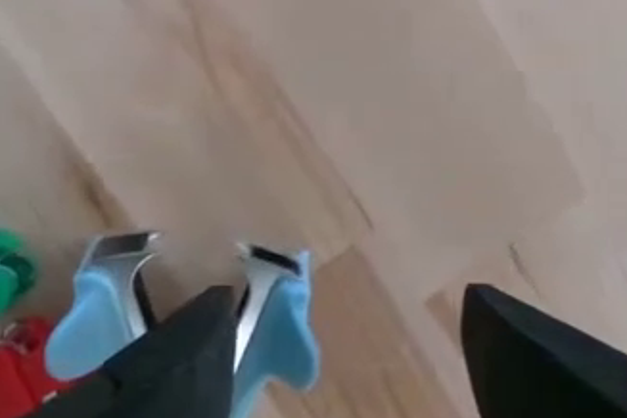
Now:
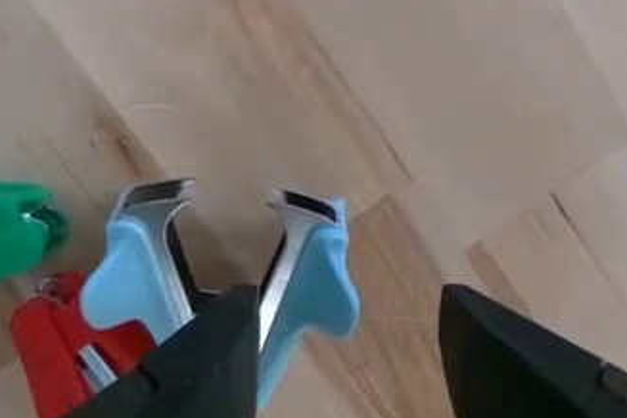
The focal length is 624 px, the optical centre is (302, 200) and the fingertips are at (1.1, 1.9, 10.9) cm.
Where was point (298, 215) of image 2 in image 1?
[263, 268]
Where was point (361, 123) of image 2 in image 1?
[326, 177]
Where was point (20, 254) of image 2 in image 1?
out of view
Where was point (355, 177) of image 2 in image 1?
[319, 229]
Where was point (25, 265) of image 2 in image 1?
out of view
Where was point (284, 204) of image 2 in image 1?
[250, 257]
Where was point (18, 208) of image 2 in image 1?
out of view
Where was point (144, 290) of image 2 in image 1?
[111, 340]
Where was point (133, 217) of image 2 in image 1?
[101, 269]
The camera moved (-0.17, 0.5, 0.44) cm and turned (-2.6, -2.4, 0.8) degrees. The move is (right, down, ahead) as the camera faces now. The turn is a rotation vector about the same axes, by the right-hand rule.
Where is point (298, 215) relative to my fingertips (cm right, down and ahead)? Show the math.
Same point in image 1: (263, 268)
Lens distortion: small
Corrected for the turn = (263, 268) rotated by (2.6, 2.4, -0.8) degrees = (290, 240)
Parallax in y = 240 - 215 = 25 px
Pixels from centre = 240 - 200 = 40 px
Depth = (focal length · move down - pixels from centre · move ahead) / parallax = (624 · 0.5 - 40 · 0.44) / 25 = (312 - 17.6) / 25 = 294.4 / 25 = 11.8 cm
Right of the camera = (x - centre x) · depth / focal length = (298 - 302) · 11.8 / 624 = -0.1 cm
Down from the camera = (y - centre y) · depth / focal length = (215 - 200) · 11.8 / 624 = 0.3 cm
From the fingertips = (right, down, depth) - fingertips = (-0.1, 0.3, 11.8) - (1.1, 1.9, 10.9) = (-1.2, -1.6, 0.9) cm
Is that point where the fingertips would close? maybe
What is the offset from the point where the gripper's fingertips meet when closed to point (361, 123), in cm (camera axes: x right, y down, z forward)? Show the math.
Same point in image 1: (326, 177)
Lens distortion: small
Corrected for the turn = (326, 177) rotated by (2.6, 2.4, -0.8) degrees = (352, 148)
Parallax in y = 148 - 123 = 25 px
Pixels from centre = 148 - 200 = -52 px
Depth = (focal length · move down - pixels from centre · move ahead) / parallax = (624 · 0.5 - (-52) · 0.44) / 25 = (312 - (-22.88)) / 25 = 334.88 / 25 = 13.4 cm
Right of the camera = (x - centre x) · depth / focal length = (361 - 302) · 13.4 / 624 = 1.3 cm
Down from the camera = (y - centre y) · depth / focal length = (123 - 200) · 13.4 / 624 = -1.7 cm
From the fingertips = (right, down, depth) - fingertips = (1.3, -1.7, 13.4) - (1.1, 1.9, 10.9) = (0.2, -3.6, 2.5) cm
Is that point where the fingertips would close? no
